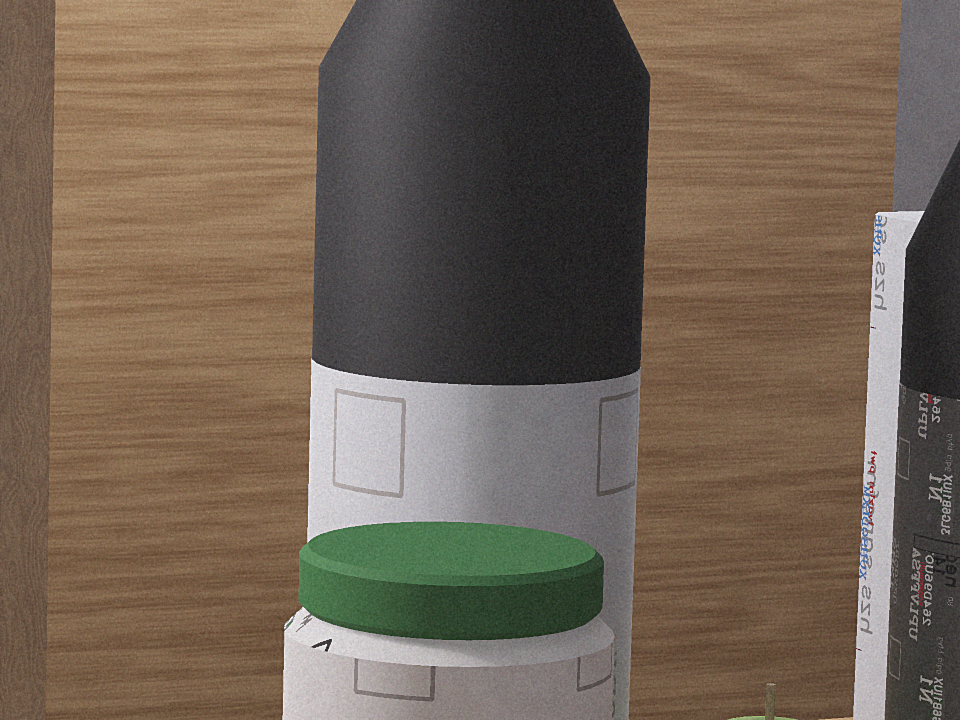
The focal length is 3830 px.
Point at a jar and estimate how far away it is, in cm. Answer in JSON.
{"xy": [448, 626], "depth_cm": 86.9}
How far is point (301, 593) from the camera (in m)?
0.896
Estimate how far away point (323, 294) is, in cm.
100.5
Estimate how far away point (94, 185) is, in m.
2.438
